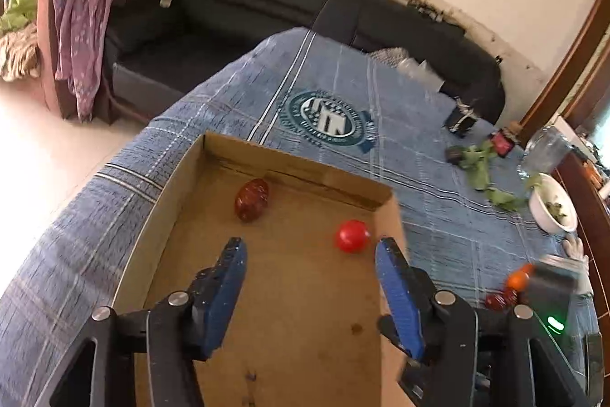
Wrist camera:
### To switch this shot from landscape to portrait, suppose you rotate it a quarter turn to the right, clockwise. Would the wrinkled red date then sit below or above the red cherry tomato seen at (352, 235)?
Above.

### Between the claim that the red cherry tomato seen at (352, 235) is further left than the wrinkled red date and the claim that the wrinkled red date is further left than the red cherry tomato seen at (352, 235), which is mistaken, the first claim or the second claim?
The first claim.

